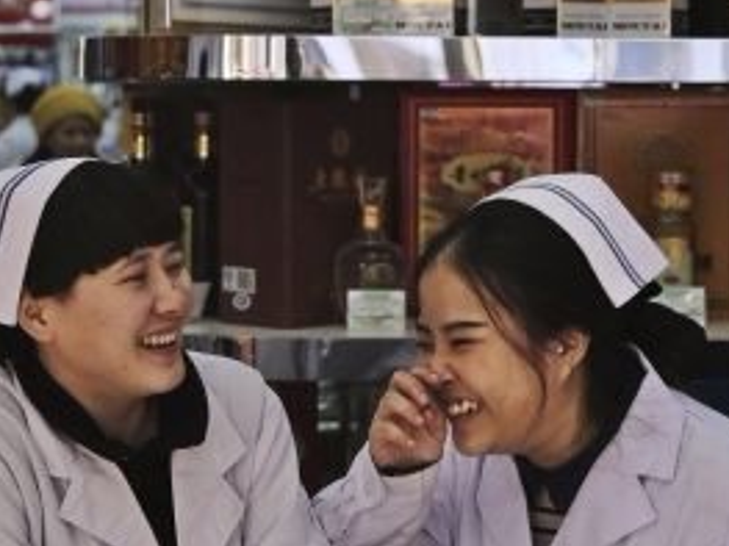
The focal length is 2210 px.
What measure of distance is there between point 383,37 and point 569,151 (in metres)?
0.38

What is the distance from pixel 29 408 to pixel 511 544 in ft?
1.88

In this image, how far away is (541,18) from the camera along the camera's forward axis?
12.0 ft

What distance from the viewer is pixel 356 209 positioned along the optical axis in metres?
3.70

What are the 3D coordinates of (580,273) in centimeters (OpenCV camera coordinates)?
(24, 0, 246)

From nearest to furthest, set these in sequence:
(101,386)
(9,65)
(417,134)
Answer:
(101,386) < (417,134) < (9,65)

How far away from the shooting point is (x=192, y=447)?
2498 millimetres

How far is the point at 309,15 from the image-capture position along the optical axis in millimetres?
3798

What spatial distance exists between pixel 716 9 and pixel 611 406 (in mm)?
1417

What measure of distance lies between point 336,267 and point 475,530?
1102 mm

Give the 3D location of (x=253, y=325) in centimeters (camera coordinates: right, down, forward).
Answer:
(-18, 9, 366)

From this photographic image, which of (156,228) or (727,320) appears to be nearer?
(156,228)

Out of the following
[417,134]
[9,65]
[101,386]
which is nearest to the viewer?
[101,386]

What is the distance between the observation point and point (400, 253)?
3634 mm

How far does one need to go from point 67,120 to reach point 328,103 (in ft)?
15.9

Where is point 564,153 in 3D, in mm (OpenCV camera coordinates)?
(329, -197, 3651)

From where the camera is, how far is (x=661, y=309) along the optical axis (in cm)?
259

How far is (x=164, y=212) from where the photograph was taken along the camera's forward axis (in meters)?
2.47

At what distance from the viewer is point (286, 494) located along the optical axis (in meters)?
2.55

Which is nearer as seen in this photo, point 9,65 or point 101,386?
point 101,386

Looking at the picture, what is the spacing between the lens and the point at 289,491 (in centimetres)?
255

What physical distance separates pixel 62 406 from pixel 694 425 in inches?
28.2

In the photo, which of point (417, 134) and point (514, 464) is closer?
point (514, 464)
